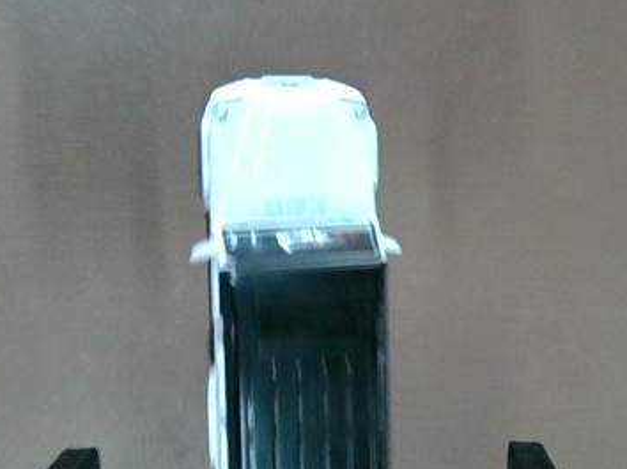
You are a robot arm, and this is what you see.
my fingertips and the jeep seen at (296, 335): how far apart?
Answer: 3.7 cm.
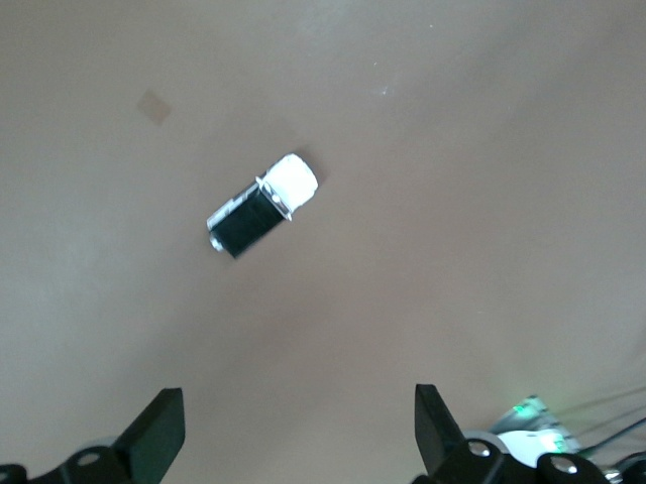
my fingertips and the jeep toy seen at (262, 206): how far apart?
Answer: 27.9 cm.
